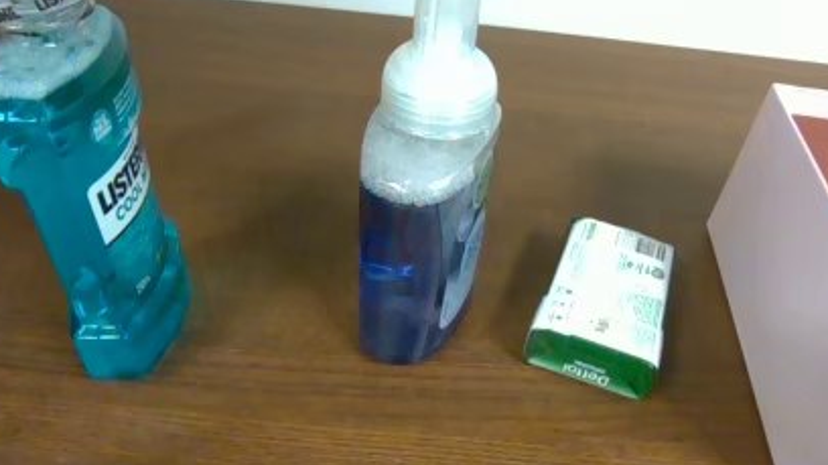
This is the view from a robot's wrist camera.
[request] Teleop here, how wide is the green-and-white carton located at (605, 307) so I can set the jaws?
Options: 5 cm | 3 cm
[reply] 5 cm
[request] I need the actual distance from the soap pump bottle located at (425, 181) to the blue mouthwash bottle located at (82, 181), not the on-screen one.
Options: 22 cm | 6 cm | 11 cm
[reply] 11 cm
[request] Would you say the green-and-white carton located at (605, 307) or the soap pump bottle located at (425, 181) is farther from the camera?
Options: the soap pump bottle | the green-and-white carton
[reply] the green-and-white carton
